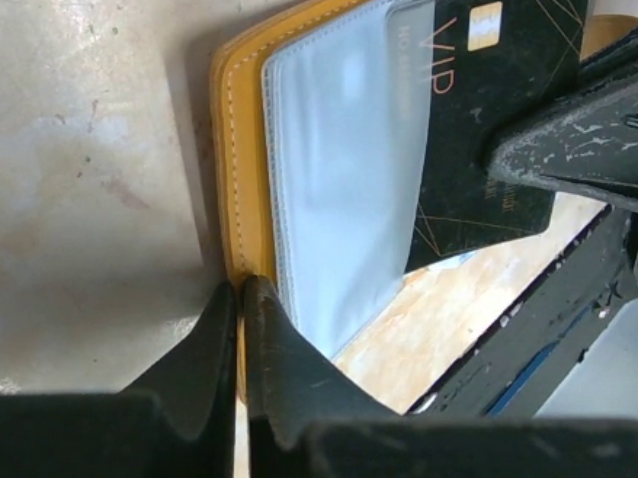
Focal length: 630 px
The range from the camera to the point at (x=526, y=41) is 17 centimeters.
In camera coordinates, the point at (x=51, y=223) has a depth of 11 centimeters.
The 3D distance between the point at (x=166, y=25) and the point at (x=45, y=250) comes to 5 centimeters.
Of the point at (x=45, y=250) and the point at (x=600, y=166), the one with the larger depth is the point at (x=600, y=166).
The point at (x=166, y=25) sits 11 centimeters from the camera.
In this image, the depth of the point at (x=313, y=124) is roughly 13 centimeters.
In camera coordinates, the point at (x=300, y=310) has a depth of 16 centimeters.
